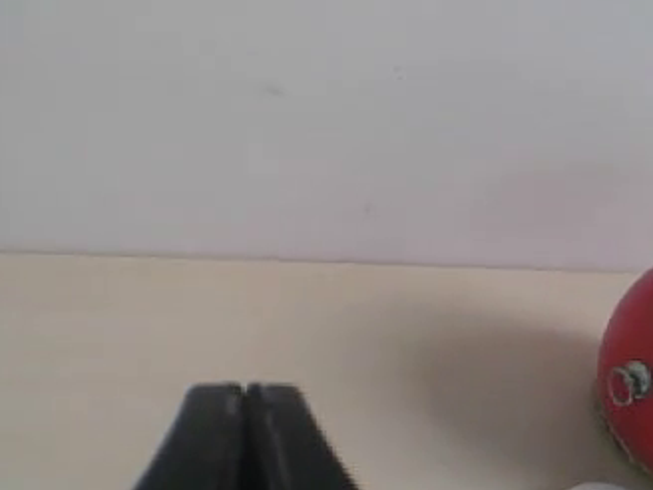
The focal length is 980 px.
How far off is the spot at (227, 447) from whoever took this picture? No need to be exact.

Approximately 10 centimetres.

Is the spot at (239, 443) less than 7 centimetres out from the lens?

no

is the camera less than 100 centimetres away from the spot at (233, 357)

yes

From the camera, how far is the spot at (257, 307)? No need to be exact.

63 centimetres from the camera.

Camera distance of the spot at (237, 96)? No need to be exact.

57 centimetres from the camera.

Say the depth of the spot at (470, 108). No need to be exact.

The spot at (470, 108) sits about 62 centimetres away.

